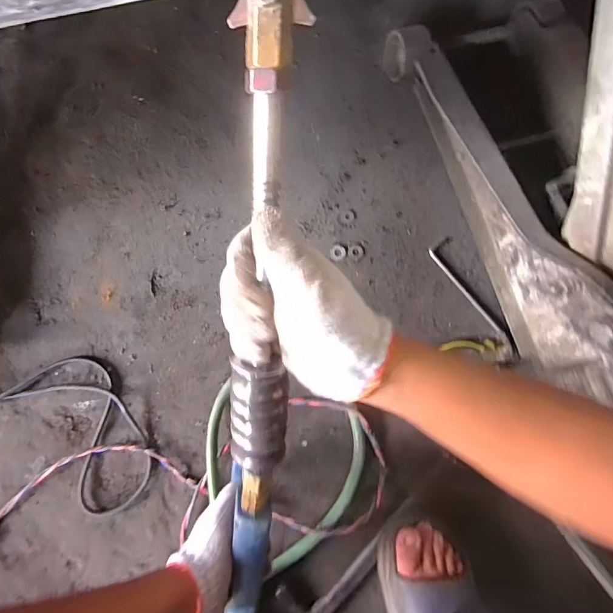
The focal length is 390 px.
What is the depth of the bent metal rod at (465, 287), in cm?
62.3
